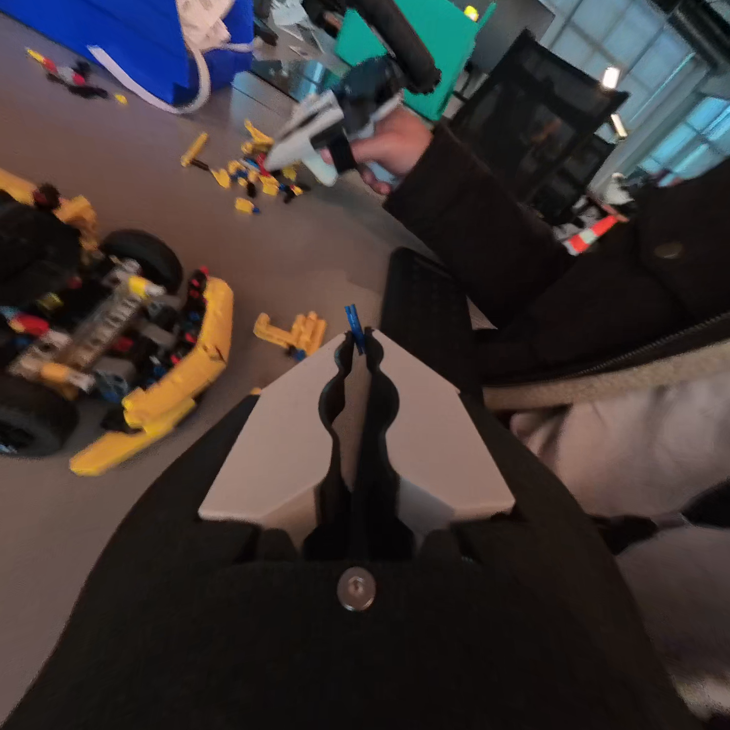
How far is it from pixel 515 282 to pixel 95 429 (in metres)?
0.395

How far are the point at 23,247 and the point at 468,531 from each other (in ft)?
0.665

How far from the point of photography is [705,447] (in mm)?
217

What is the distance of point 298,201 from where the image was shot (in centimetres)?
37.1

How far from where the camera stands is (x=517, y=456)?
0.077 metres

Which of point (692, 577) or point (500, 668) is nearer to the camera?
point (500, 668)

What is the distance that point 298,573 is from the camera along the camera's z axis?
52mm

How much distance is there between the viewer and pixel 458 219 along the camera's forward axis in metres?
0.364

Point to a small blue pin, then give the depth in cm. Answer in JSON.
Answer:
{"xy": [355, 322], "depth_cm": 14.2}

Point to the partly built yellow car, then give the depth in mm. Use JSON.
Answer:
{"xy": [103, 328], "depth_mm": 159}

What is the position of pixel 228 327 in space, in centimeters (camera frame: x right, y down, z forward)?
(-7.7, -2.2, 18.2)

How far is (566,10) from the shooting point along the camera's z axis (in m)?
4.508

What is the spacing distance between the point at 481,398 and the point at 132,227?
0.301m

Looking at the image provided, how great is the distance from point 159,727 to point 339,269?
32.0cm

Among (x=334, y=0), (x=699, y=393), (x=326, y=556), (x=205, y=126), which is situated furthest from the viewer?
(x=334, y=0)

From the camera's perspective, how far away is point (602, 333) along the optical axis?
0.273 metres

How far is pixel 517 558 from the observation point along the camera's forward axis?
0.058 meters

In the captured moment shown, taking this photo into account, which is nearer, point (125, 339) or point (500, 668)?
point (500, 668)

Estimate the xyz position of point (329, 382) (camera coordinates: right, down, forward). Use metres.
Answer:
(-0.011, 0.005, 0.099)
